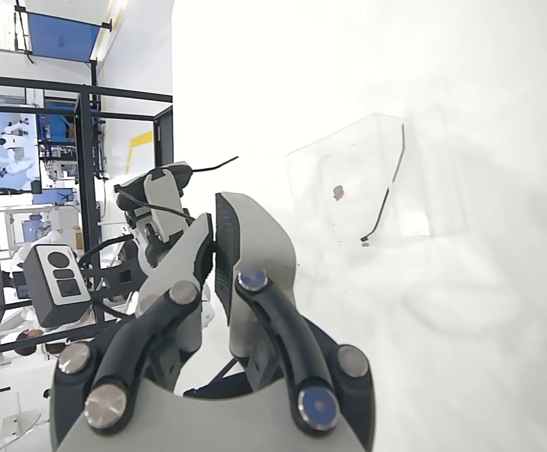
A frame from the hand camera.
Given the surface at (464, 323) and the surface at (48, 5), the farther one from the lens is the surface at (48, 5).
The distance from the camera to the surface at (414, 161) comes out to 9.1 in.
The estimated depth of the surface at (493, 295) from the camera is 8.1 in.
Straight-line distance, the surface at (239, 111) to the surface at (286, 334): 14.5 in.
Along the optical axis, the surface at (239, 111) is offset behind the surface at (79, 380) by 12.9 in.
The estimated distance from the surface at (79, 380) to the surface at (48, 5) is 143.0 in.
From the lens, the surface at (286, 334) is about 3.1 in away.
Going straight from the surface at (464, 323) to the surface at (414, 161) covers 4.6 in.
